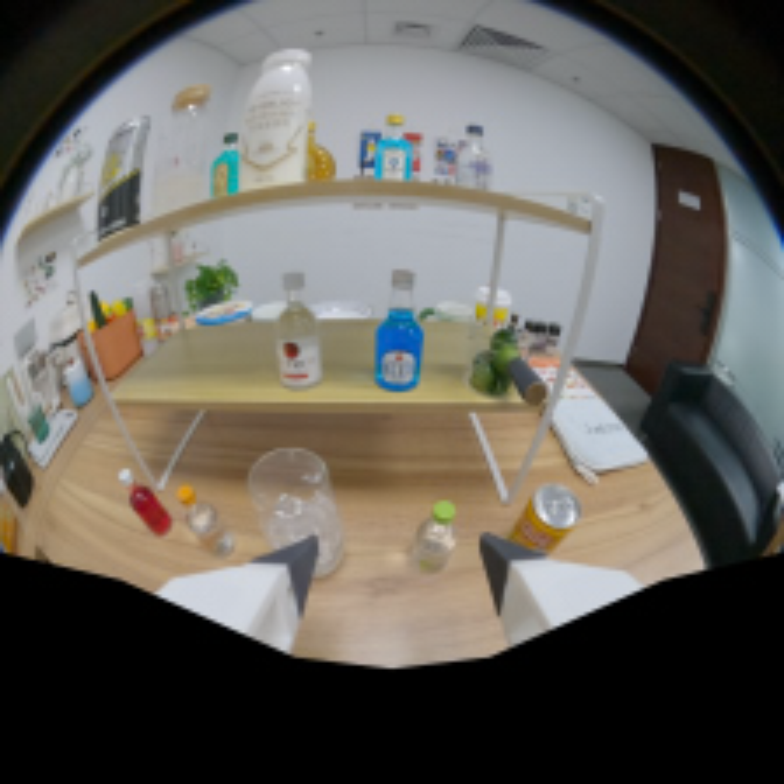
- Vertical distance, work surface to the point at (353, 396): 15.9 centimeters
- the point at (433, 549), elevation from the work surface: 5.6 centimeters
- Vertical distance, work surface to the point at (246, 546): 0.0 centimeters
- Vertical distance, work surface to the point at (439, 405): 15.6 centimeters
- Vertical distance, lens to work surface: 30.5 centimeters
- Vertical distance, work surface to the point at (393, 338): 20.9 centimeters
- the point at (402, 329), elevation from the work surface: 21.6 centimeters
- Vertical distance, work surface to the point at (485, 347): 20.3 centimeters
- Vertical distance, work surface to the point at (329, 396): 15.9 centimeters
